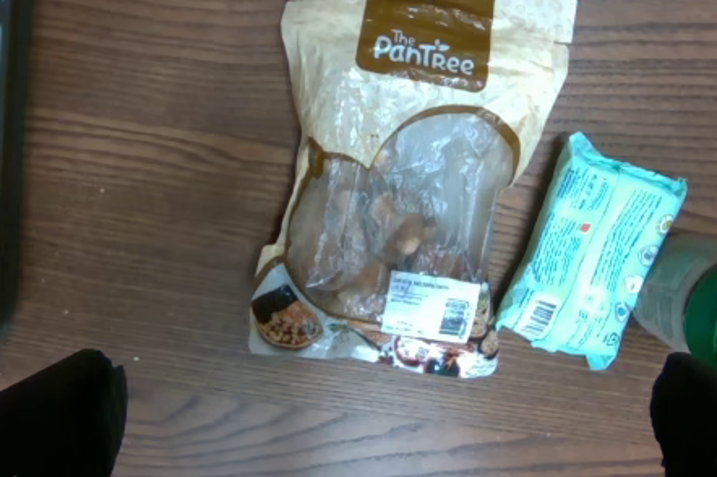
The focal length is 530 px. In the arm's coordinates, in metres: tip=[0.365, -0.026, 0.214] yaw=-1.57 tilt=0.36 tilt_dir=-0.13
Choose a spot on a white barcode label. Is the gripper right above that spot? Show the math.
White barcode label: at (432, 302)
Going straight down, the gripper lands at: (352, 222)
Error right in the picture ≈ 0.043 m
Error up in the picture ≈ -0.043 m
Picture right, in the arm's axes = (cos(yaw), sin(yaw)) = (cos(-1.57), sin(-1.57)) = (0.001, -1.000)
Picture up, in the arm's axes = (-sin(yaw), cos(yaw)) = (1.000, 0.001)
Move = error right · picture right + error up · picture up = 0.043 · (0.001, -1.000) + (-0.043) · (1.000, 0.001) = (-0.043, -0.043) m
Target = tip + move = (0.365, -0.026) + (-0.043, -0.043) = (0.322, -0.069) m
Distance to move = √((-0.043)² + (-0.043)²) = 0.061 m
Lined up (within 0.02 m)? 0.061 ≥ 0.02, so no
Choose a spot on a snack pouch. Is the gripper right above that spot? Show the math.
Snack pouch: at (429, 59)
Going straight down, the gripper lands at: (352, 222)
Error right in the picture ≈ 0.039 m
Error up in the picture ≈ 0.087 m
Picture right, in the arm's axes = (cos(yaw), sin(yaw)) = (cos(-1.57), sin(-1.57)) = (0.001, -1.000)
Picture up, in the arm's axes = (-sin(yaw), cos(yaw)) = (1.000, 0.001)
Move = error right · picture right + error up · picture up = 0.039 · (0.001, -1.000) + 0.087 · (1.000, 0.001) = (0.087, -0.039) m
Target = tip + move = (0.365, -0.026) + (0.087, -0.039) = (0.452, -0.065) m
Distance to move = √(0.087² + (-0.039)²) = 0.095 m
Lined up (within 0.02 m)? 0.095 ≥ 0.02, so no
